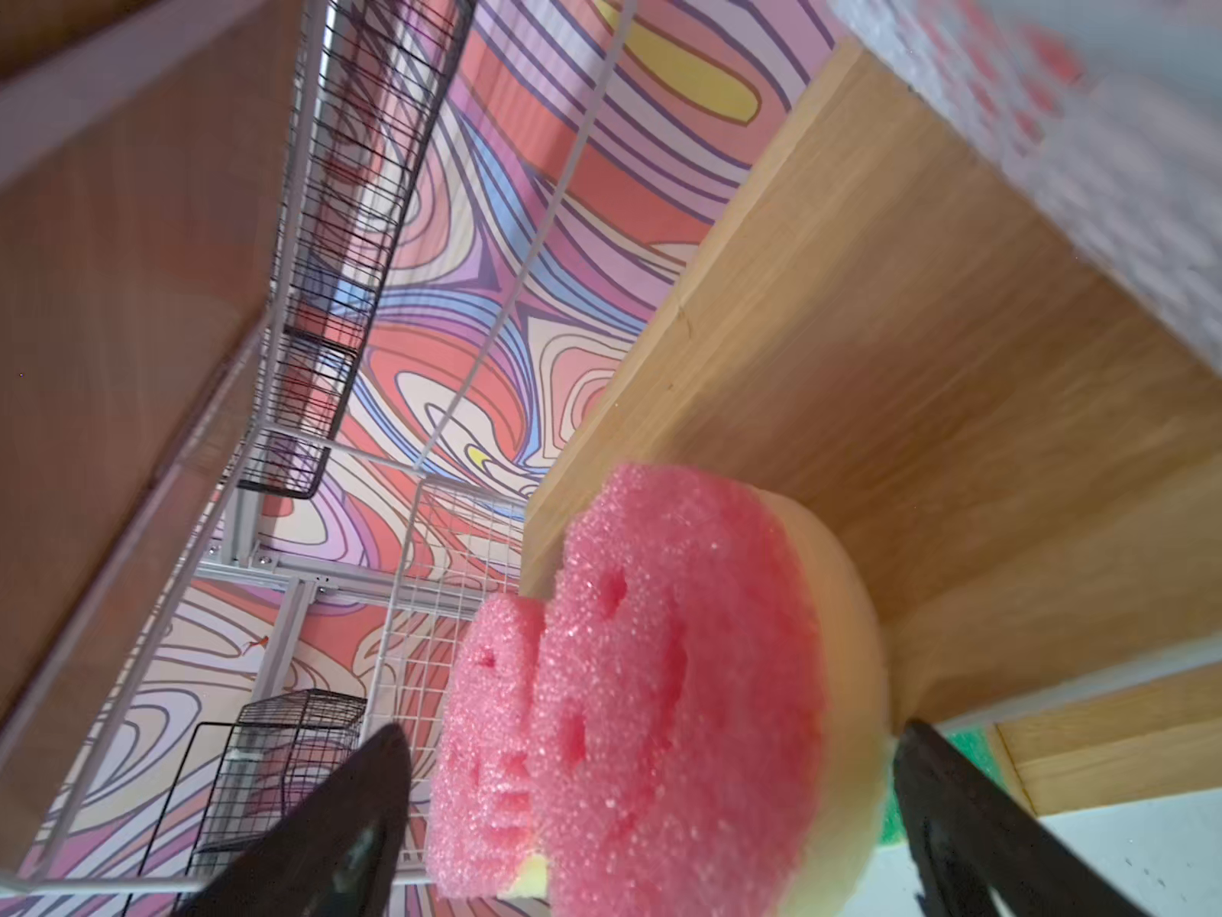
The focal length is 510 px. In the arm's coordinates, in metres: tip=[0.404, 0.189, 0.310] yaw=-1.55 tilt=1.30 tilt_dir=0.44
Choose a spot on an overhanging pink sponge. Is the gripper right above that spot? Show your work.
Overhanging pink sponge: at (677, 684)
Where the gripper would land: (680, 753)
Error right in the image ≈ -0.001 m
Error up in the image ≈ 0.012 m
Image right, in the arm's axes = (cos(yaw), sin(yaw)) = (cos(-1.55), sin(-1.55)) = (0.021, -1.000)
Image up, in the arm's axes = (-sin(yaw), cos(yaw)) = (1.000, 0.021)
Move = error right · image right + error up · image up = -0.001 · (0.021, -1.000) + 0.012 · (1.000, 0.021) = (0.012, 0.001) m
New position = tip + move = (0.404, 0.189) + (0.012, 0.001) = (0.416, 0.190) m
Length of the move = √(0.012² + 0.001²) = 0.012 m
Lined up (within 0.02 m)? 0.012 < 0.02, so yes
